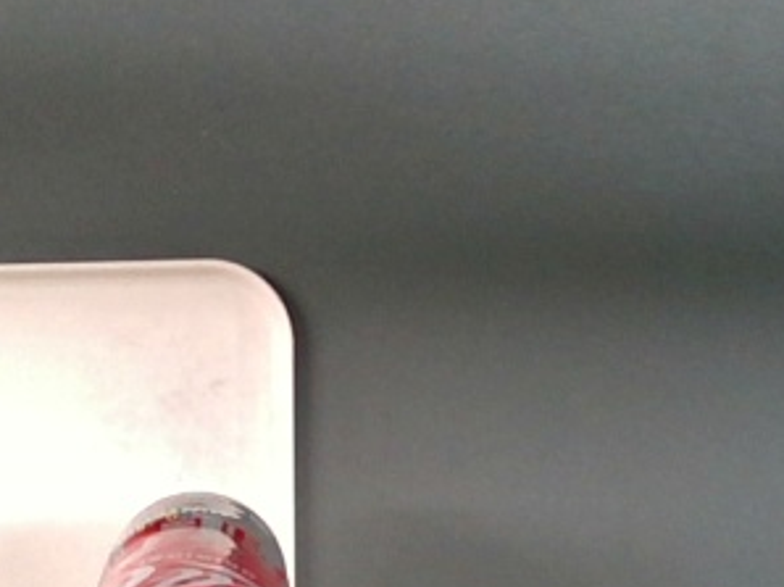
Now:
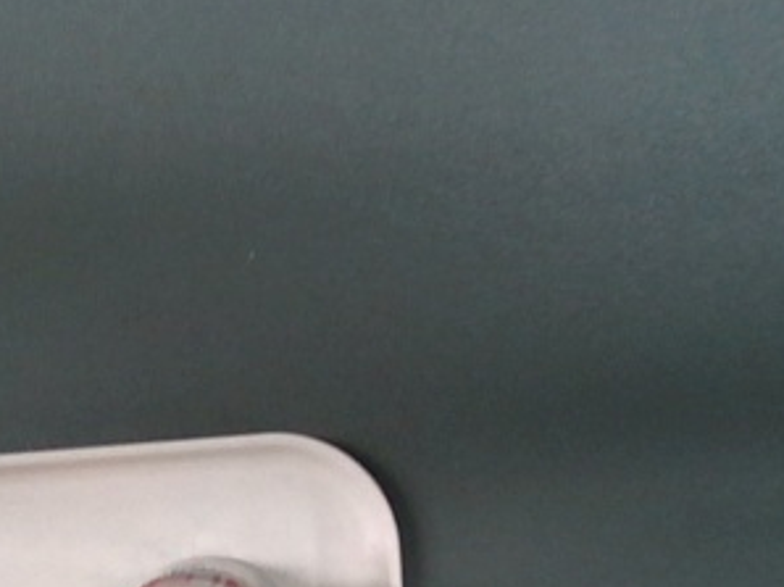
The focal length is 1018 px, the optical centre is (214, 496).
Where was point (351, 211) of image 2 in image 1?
[276, 106]
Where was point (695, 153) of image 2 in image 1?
[521, 81]
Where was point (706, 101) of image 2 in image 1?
[532, 43]
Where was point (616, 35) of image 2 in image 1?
out of view
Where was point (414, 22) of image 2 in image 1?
out of view
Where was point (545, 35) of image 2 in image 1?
out of view
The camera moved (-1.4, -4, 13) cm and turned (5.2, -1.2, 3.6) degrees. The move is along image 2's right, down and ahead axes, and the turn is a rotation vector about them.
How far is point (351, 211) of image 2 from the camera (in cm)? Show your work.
Match in image 1: (276, 106)
Lens distortion: small
With the camera's turn undone = (276, 106) rotated by (-5.2, 1.2, -3.6) degrees = (274, 205)
Disparity in x = 274 − 351 = -77 px
Pixels from centre = 274 − 214 = 60 px
Depth = (focal length × move right − pixels from centre × move ahead) ÷ disparity = (1018 × (-1.4) − 60 × 13) ÷ (-77) = (-1425.2 − 780) ÷ (-77) = -2205.2 ÷ (-77) = 28.6 cm
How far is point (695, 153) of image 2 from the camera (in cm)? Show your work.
Match in image 1: (521, 81)
Lens distortion: small
With the camera's turn undone = (521, 81) rotated by (-5.2, 1.2, -3.6) degrees = (511, 165)
Disparity in x = 511 − 695 = -184 px
Pixels from centre = 511 − 214 = 297 px
Depth = (focal length × move right − pixels from centre × move ahead) ÷ disparity = (1018 × (-1.4) − 297 × 13) ÷ (-184) = (-1425.2 − 3861) ÷ (-184) = -5286.2 ÷ (-184) = 28.7 cm
